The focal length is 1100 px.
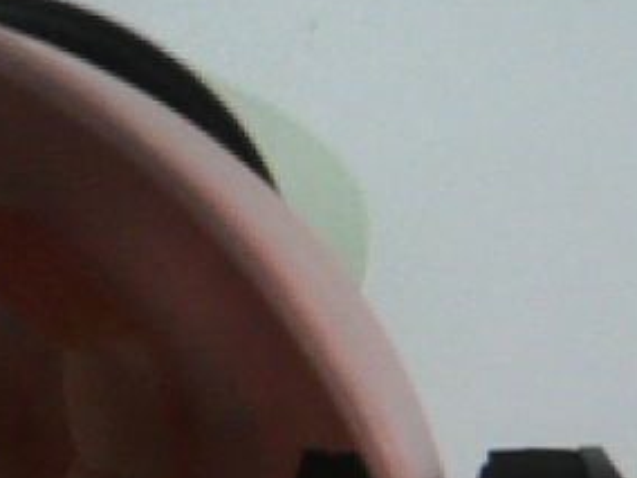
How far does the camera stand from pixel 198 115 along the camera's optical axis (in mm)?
309

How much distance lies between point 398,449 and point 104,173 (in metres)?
0.061

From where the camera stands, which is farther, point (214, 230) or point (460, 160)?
point (460, 160)

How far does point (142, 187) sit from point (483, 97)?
30.8 cm

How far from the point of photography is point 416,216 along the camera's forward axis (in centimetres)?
40.4

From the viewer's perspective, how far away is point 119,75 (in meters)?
0.311

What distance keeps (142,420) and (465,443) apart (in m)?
0.224

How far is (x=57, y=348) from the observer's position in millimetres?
166

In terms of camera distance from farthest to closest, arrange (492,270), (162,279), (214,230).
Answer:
(492,270)
(162,279)
(214,230)

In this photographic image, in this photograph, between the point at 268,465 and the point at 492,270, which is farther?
the point at 492,270

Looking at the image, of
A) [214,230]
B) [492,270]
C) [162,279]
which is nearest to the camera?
[214,230]

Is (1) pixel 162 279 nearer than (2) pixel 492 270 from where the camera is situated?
Yes

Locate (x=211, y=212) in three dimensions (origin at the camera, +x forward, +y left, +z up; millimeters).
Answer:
(106, 10, 3)

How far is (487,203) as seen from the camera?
0.413 metres

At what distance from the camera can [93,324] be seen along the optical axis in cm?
16.4

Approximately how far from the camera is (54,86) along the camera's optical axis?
0.350ft

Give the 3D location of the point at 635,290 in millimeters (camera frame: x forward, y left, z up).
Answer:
(411, -121, -20)

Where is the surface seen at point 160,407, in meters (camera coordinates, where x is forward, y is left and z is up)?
(0.165, 0.023, -0.025)

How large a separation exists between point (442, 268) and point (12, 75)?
11.82 inches

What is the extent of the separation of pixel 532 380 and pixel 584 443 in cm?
2.8

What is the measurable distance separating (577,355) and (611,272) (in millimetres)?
38

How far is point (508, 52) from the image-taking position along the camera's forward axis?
1.454 ft

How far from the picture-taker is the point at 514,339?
1.287ft
